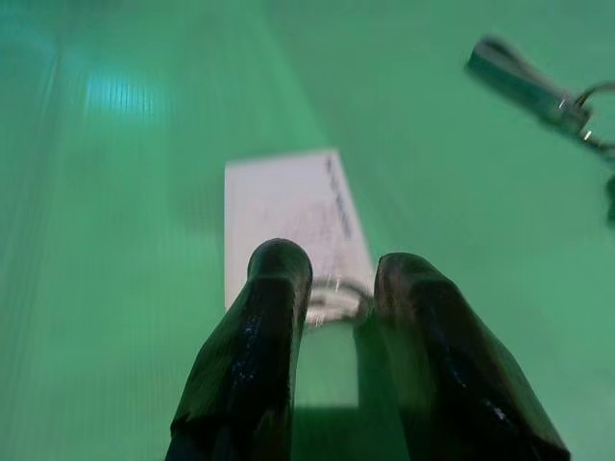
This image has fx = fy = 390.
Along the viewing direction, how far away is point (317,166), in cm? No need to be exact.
roughly 16 cm

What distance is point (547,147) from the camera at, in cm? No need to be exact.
roughly 17 cm

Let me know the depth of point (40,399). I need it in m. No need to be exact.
roughly 0.11 m

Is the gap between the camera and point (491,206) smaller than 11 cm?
no

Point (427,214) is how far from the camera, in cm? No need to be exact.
roughly 15 cm

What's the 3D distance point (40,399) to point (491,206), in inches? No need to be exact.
roughly 6 in

